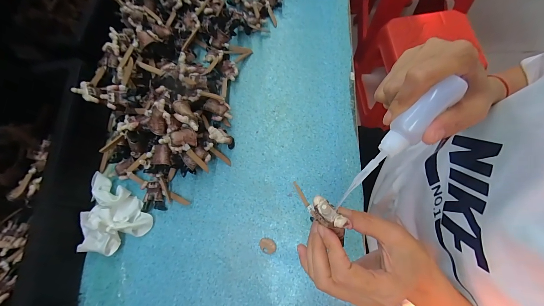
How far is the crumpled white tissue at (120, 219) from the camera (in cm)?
36.0
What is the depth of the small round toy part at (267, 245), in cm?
34.1
